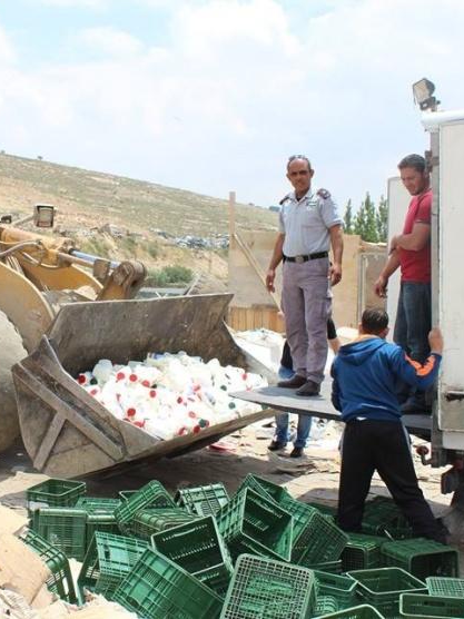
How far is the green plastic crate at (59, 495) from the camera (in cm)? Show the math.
Opposite edges: (25, 499), (87, 486)
Real size ≈ 40.2 cm
Size in the image = √((87 - 25)² + (499 - 486)²) = 63 px
Focal length ≈ 970 px
Distance from the camera = focal length × real size / size in the image = 970 × 40.2 / 63 = 619.0 cm
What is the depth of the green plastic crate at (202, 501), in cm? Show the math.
Opposite edges: (177, 503), (229, 495)
Real size ≈ 32.1 cm
Size in the image = √((229 - 177)² + (503 - 495)²) = 53 px
Distance from the camera = focal length × real size / size in the image = 970 × 32.1 / 53 = 587.5 cm
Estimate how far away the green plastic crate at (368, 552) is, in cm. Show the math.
Opposite edges: (343, 570), (390, 540)
Real size ≈ 30.2 cm
Size in the image = √((390 - 343)² + (570 - 540)²) = 56 px
Distance from the camera = focal length × real size / size in the image = 970 × 30.2 / 56 = 523.1 cm
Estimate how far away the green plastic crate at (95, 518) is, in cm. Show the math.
Opposite edges: (75, 506), (120, 506)
Real size ≈ 26.5 cm
Size in the image = 120 - 75 = 45 px
Distance from the camera = focal length × real size / size in the image = 970 × 26.5 / 45 = 571.2 cm
